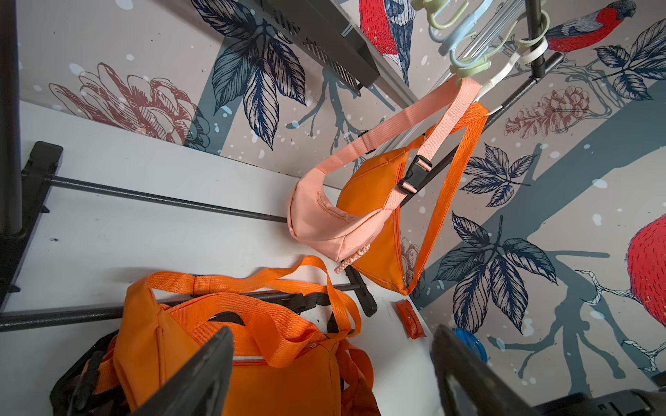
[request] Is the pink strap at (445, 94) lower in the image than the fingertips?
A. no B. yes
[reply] A
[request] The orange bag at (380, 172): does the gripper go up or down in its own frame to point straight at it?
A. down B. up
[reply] A
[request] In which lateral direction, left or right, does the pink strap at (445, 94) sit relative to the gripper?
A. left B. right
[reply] B
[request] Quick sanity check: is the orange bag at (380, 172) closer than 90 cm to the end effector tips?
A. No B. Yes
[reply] B
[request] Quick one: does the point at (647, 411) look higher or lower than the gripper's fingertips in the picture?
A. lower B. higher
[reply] A
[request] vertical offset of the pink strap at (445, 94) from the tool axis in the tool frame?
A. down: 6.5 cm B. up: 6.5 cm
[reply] B
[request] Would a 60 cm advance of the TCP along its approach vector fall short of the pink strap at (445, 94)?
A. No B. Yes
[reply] A
